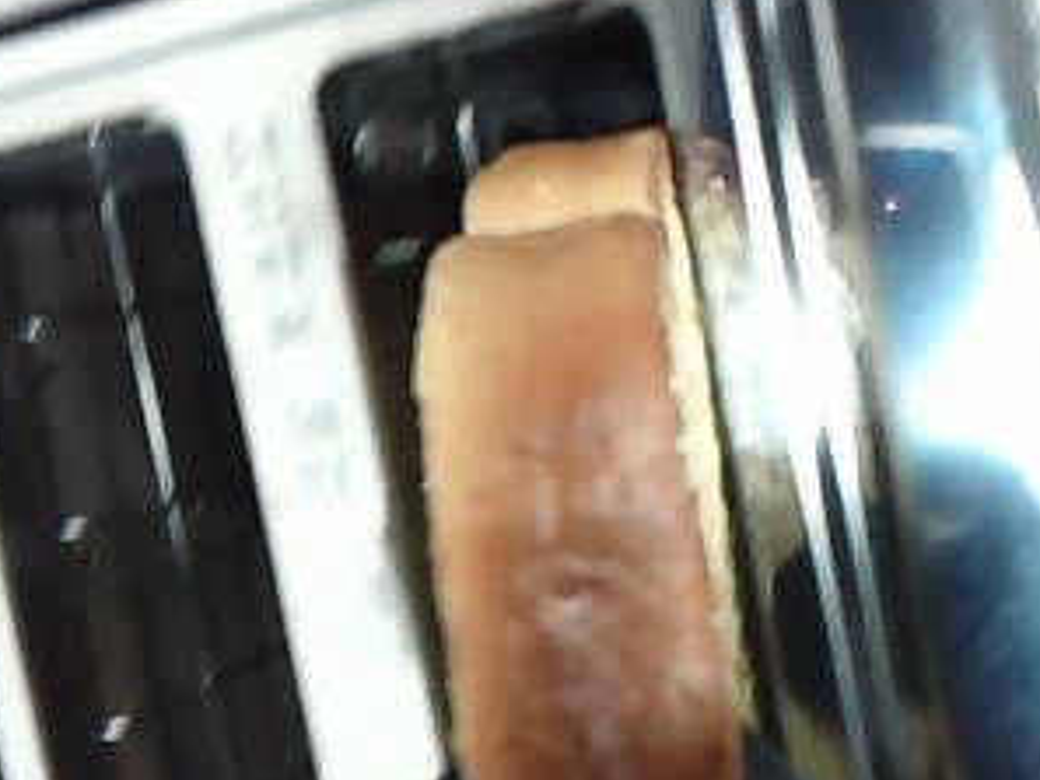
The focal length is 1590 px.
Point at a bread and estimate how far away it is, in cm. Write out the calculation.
Position in the image: (579, 547)
Endpoints: (454, 705), (733, 676)
Size in pixels = sqrt((733 - 454)**2 + (705 - 676)**2) = 281 px
Real size ~ 1.7 cm
Depth = focal length * real size / size in pixels = 1590 * 1.7 / 281 = 9.6 cm
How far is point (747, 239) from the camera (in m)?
0.144
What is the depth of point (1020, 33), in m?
0.139
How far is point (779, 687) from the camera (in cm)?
14.9
